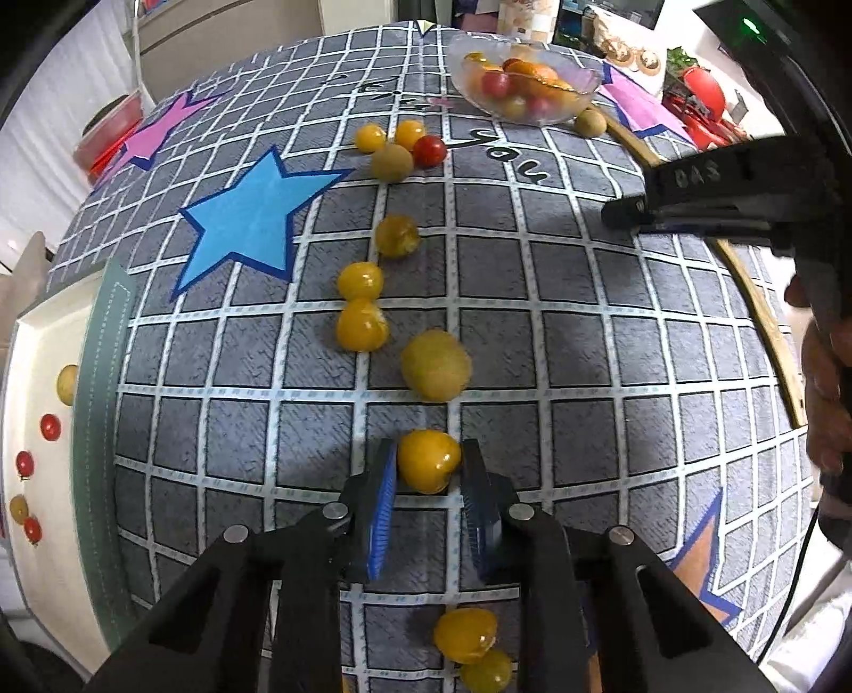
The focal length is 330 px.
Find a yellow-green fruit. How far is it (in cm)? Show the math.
Location: (436, 364)
Endpoints: (411, 339), (460, 393)
Size in pixels = sqrt((460 - 411)^2 + (393 - 339)^2) = 73 px
Real size ≈ 2.7 cm
Depth = focal length * real size / size in pixels = 330 * 2.7 / 73 = 12.2 cm
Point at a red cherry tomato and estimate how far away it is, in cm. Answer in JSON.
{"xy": [430, 150], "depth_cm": 16.8}
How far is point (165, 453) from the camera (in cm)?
12.4
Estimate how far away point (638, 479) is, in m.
0.124
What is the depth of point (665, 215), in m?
0.113
